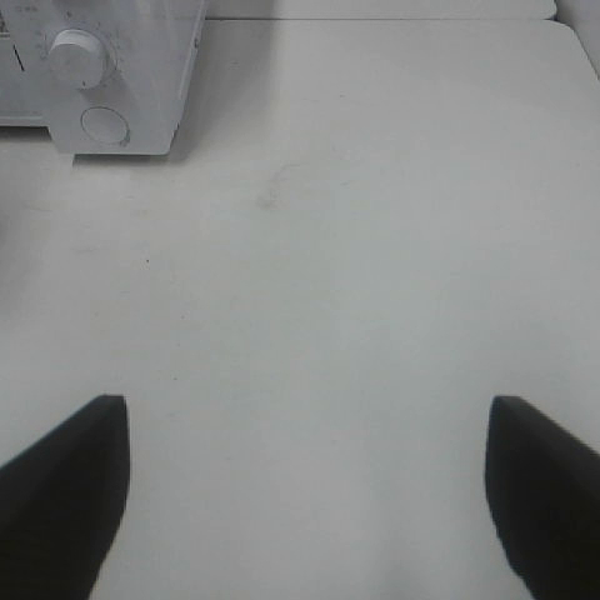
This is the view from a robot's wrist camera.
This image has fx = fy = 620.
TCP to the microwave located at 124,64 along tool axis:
15 in
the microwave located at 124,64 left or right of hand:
left
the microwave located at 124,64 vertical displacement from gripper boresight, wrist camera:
2 in up
